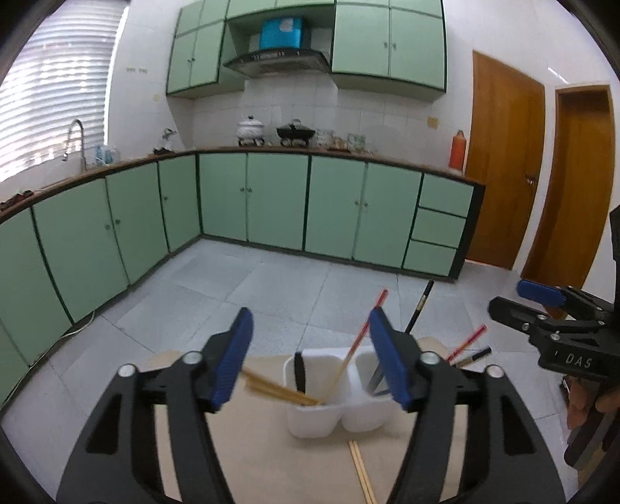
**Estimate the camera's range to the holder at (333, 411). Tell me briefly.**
0.21 m or so.

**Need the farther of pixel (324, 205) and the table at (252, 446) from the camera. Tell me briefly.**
Pixel (324, 205) is deeper.

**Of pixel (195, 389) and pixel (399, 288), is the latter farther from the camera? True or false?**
true

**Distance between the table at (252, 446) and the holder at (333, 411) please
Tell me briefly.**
Around 0.15 m.

